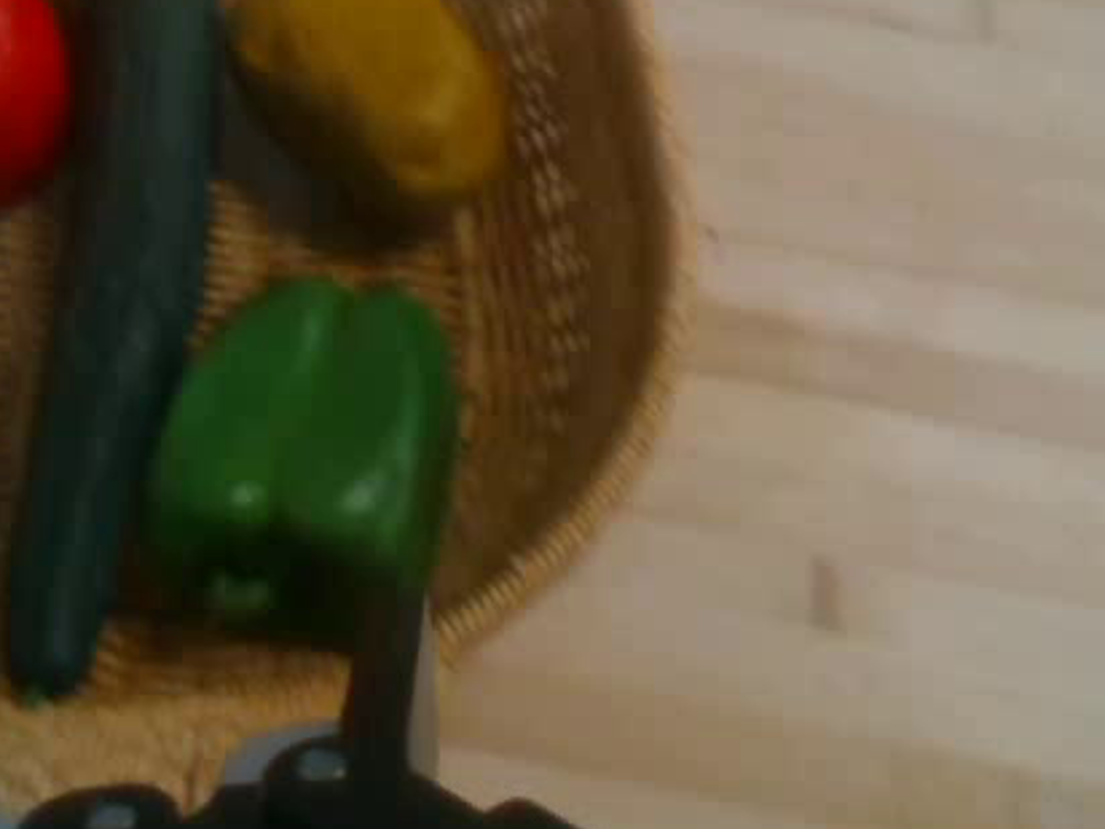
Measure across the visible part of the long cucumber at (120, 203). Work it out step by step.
Real size ≈ 3.7 cm
Edges: (70, 197), (211, 216)
Apparent size = √((211 - 70)² + (216 - 197)²) = 142 px
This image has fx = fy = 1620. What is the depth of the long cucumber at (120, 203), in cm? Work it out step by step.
Distance = focal length · real size / apparent size = 1620 · 3.7 / 142 = 42.2 cm
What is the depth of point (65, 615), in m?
0.376
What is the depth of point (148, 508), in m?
0.385
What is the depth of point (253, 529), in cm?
37.3
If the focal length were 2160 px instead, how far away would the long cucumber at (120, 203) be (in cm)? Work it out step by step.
Distance = focal length · real size / apparent size = 2160 · 3.7 / 142 = 56.3 cm
